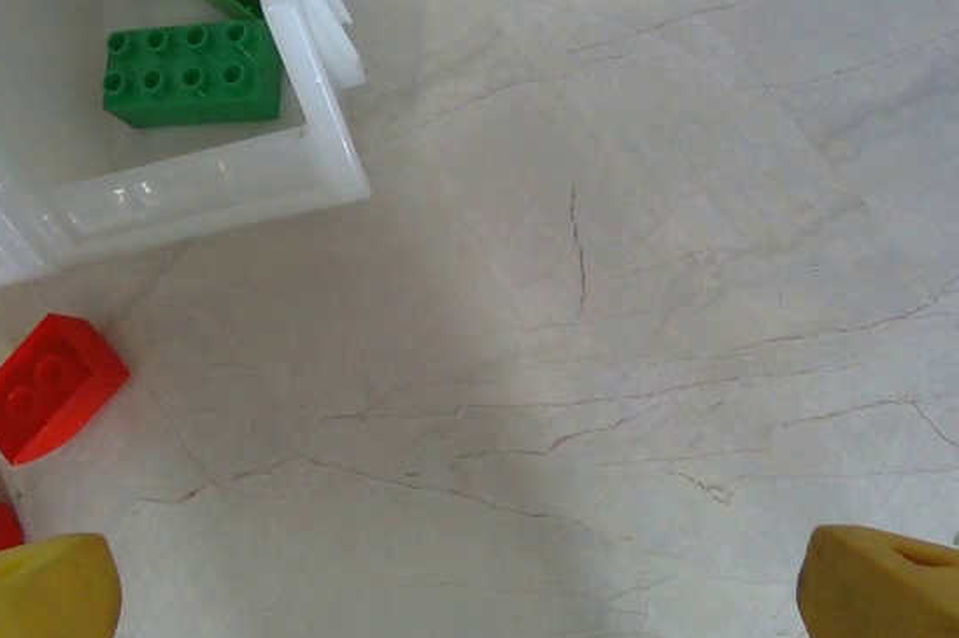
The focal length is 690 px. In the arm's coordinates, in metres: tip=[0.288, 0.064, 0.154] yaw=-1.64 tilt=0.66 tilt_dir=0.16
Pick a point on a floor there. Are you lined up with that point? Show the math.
Floor there: pixel (483, 446)
Where the gripper would land if it went straight down: (530, 486)
Error right in the picture ≈ -0.016 m
Error up in the picture ≈ 0.014 m
Picture right, in the arm's axes = (cos(yaw), sin(yaw)) = (cos(-1.64), sin(-1.64)) = (-0.069, -0.998)
Picture up, in the arm's axes = (-sin(yaw), cos(yaw)) = (0.998, -0.069)
Move = error right × picture right + error up × picture up = -0.016 × (-0.069, -0.998) + 0.014 × (0.998, -0.069) = (0.015, 0.015) m
New position = tip + move = (0.288, 0.064) + (0.015, 0.015) = (0.303, 0.079) m
Distance to move = √(0.015² + 0.015²) = 0.021 m
Lined up (within 0.02 m)? 0.021 ≥ 0.02, so no
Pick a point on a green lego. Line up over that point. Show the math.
Green lego: pixel (202, 70)
Where the gripper would land if it went straight down: (530, 486)
Error right in the picture ≈ -0.111 m
Error up in the picture ≈ 0.150 m
Picture right, in the arm's axes = (cos(yaw), sin(yaw)) = (cos(-1.64), sin(-1.64)) = (-0.069, -0.998)
Picture up, in the arm's axes = (-sin(yaw), cos(yaw)) = (0.998, -0.069)
Move = error right × picture right + error up × picture up = -0.111 × (-0.069, -0.998) + 0.150 × (0.998, -0.069) = (0.157, 0.100) m
New position = tip + move = (0.288, 0.064) + (0.157, 0.100) = (0.445, 0.164) m
Distance to move = √(0.157² + 0.100²) = 0.186 m
Lined up to begin with (within 0.02 m)? 0.186 ≥ 0.02, so no
